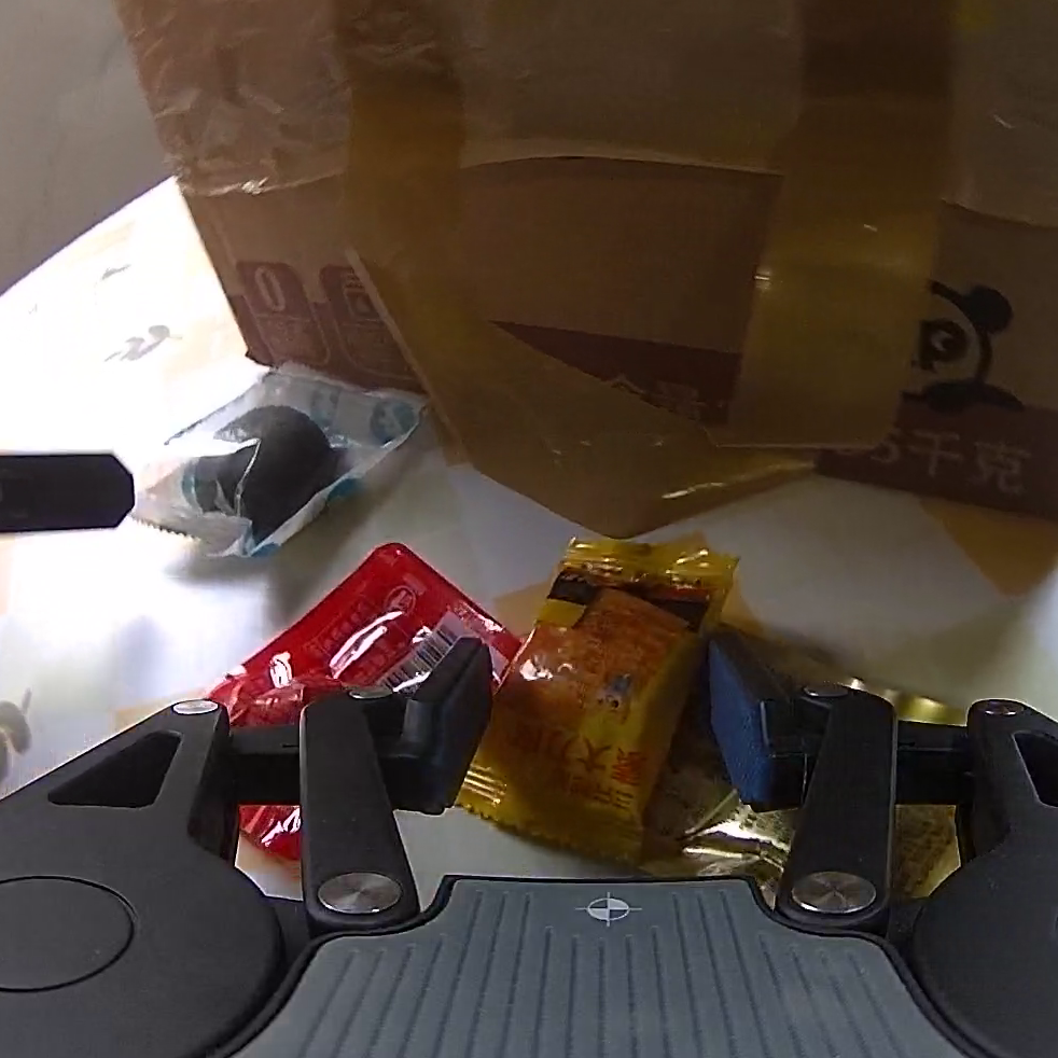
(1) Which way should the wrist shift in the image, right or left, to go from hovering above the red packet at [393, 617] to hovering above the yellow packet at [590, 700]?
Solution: right
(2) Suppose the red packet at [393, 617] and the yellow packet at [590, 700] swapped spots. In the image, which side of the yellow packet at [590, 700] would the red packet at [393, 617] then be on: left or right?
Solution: right
